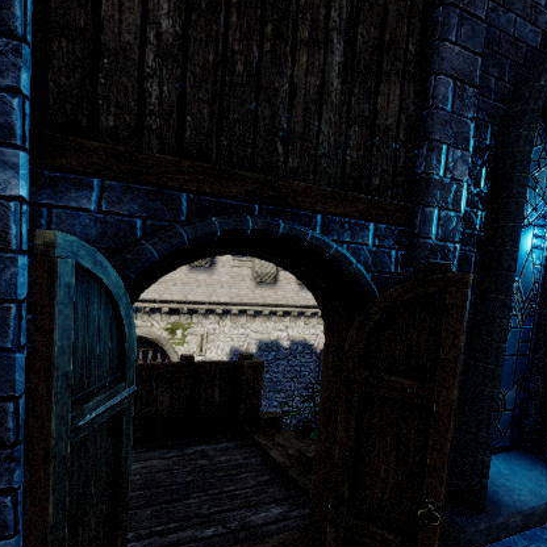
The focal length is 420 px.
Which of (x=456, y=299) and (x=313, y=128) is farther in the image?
(x=313, y=128)

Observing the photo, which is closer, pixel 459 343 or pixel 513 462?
pixel 459 343

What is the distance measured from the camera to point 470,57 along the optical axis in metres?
3.32

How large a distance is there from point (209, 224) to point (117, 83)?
2.84ft

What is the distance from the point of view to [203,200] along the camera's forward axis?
267 cm

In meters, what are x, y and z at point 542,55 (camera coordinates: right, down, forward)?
(2.39, -1.91, 3.78)

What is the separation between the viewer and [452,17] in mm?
3220

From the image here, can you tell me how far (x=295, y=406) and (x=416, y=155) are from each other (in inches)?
1021

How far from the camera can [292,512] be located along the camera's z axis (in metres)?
4.31

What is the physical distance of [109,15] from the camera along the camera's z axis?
7.88 feet

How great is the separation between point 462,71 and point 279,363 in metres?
24.5

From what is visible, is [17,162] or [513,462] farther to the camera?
[513,462]

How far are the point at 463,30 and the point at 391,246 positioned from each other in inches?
66.6

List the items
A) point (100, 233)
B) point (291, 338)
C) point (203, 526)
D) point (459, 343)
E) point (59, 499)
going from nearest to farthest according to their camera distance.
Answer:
point (59, 499)
point (100, 233)
point (459, 343)
point (203, 526)
point (291, 338)

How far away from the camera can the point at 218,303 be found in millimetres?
24295

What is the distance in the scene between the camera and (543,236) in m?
4.57

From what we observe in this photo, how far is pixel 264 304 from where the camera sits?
25516mm

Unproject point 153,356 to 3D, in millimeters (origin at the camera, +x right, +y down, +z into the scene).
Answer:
(-7282, 5220, 25861)

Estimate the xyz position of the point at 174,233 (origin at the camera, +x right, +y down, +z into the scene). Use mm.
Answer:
(-557, -214, 2469)

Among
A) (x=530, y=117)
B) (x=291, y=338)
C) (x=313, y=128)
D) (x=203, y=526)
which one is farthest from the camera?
(x=291, y=338)

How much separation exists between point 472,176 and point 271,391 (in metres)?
24.6

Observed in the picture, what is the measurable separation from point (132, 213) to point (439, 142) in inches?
90.3

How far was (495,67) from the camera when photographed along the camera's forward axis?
3.53 m
